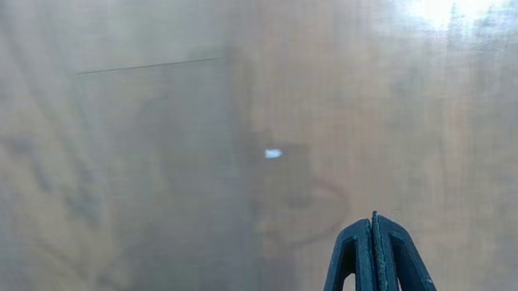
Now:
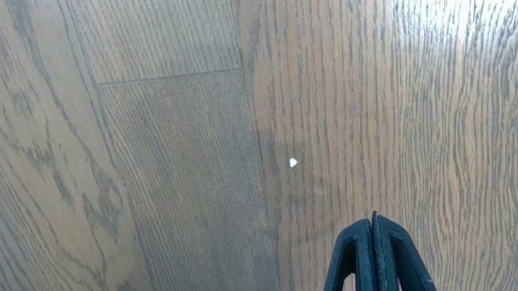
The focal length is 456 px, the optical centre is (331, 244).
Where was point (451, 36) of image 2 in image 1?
[429, 26]
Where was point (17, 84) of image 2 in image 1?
out of view
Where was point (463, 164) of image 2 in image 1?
[443, 156]
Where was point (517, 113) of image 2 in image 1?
[497, 104]
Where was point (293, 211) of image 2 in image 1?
[273, 202]
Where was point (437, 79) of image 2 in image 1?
[416, 70]
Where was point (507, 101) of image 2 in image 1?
[486, 93]
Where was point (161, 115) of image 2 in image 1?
[140, 104]
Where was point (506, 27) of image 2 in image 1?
[485, 18]
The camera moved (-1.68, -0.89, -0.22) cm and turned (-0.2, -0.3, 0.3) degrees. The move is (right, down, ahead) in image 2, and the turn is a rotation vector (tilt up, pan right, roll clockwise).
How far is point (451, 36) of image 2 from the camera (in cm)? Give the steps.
Match in image 1: (429, 26)
Lens distortion: small
Without the rotation = (429, 26) rotated by (0.2, 0.3, -0.3) degrees = (431, 23)
Shift in x = 431 - 451 = -20 px
Pixels from centre = 431 - 331 = 100 px
Depth = (focal length * move right - pixels from centre * move ahead) / shift = (456 * (-1.68) - 100 * (-0.22)) / (-20) = (-766.08 - (-22)) / (-20) = -744.08 / (-20) = 37.2 cm
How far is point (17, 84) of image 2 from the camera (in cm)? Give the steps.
Match in image 1: out of view, so can't triangulate
Estimated depth ~ 38.5 cm
